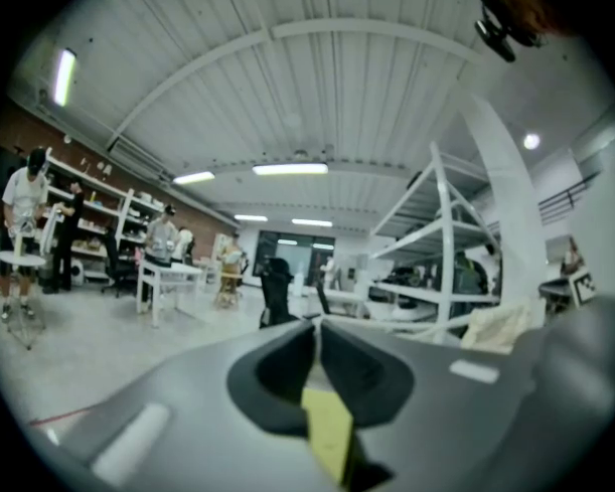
Estimate depth: the point at (239, 161). Measure in feet. 8.6
How far is the point at (391, 121) from where the picture was taken, in feet? 4.5
Camera-to-point at (277, 213) range, in feet? 14.7
Is the point at (221, 155) nearer the camera than the point at (269, 238), or is it the reverse? point at (221, 155)
Quick one: depth of the point at (343, 241), in feet? 16.3
How far does the point at (223, 305) sit from the point at (239, 161), in feet? 9.9
How far is the point at (223, 305) from me, looking through this camera, in feet? 9.8
